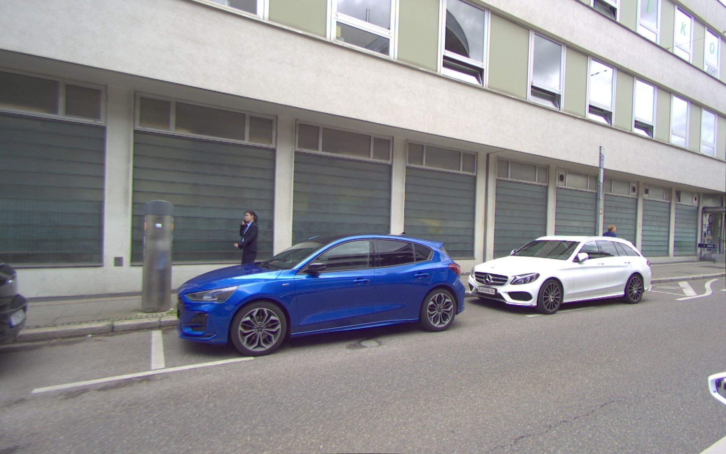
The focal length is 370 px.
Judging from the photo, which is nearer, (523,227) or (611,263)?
(611,263)

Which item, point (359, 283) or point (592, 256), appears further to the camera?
point (592, 256)

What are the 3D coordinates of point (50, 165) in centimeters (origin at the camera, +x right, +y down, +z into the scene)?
(-587, -115, 692)

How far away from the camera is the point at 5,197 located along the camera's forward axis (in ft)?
21.7

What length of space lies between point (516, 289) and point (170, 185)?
24.0 feet

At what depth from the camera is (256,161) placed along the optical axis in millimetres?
8770

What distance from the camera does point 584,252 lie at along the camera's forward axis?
25.1 feet

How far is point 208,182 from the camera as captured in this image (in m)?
8.26

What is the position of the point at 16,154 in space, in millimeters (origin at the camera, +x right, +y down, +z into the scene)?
(-6254, -1285, 6668)

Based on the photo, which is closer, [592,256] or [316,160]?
[592,256]

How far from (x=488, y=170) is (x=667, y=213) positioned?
529 inches

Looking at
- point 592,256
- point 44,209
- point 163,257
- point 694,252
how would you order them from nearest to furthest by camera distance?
point 163,257, point 44,209, point 592,256, point 694,252

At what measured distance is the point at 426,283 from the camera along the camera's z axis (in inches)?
219

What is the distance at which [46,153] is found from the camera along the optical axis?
686 cm

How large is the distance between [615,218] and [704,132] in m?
9.62

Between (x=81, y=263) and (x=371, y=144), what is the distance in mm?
7110

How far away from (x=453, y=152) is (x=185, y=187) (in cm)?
825

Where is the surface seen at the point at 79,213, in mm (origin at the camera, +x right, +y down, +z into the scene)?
(-5516, -297, 7162)

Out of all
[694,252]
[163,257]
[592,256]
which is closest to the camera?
[163,257]

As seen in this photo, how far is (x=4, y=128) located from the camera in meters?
6.58

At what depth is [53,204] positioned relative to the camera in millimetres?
6990

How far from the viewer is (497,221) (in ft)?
43.2

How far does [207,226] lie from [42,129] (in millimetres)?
3305
